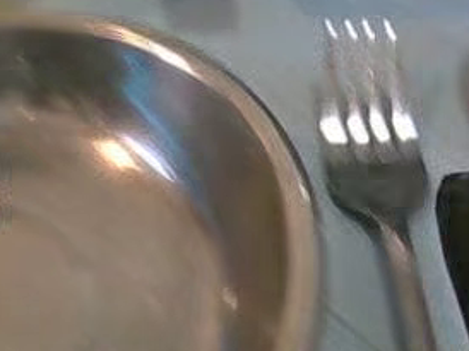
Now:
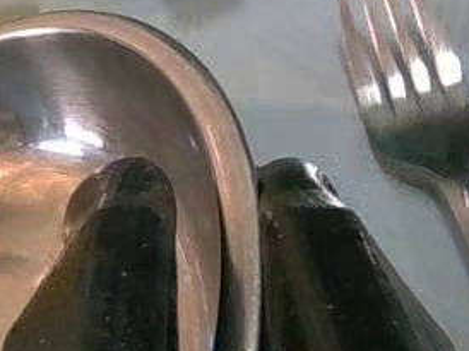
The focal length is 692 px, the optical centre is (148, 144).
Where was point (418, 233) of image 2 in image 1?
[353, 256]
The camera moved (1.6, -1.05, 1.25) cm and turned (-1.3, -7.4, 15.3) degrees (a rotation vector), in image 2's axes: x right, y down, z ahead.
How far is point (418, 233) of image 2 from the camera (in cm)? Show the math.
Same point in image 1: (353, 256)
Lens distortion: small
Corrected for the turn = (353, 256) rotated by (1.3, 7.4, -15.3) degrees = (475, 172)
Parallax in y = 172 − 233 = -61 px
Pixels from centre = 172 − 144 = 28 px
Depth = (focal length × move down − pixels from centre × move ahead) / parallax = (692 × (-1.05) − 28 × 1.25) / (-61) = (-726.6 − 35) / (-61) = -761.6 / (-61) = 12.5 cm
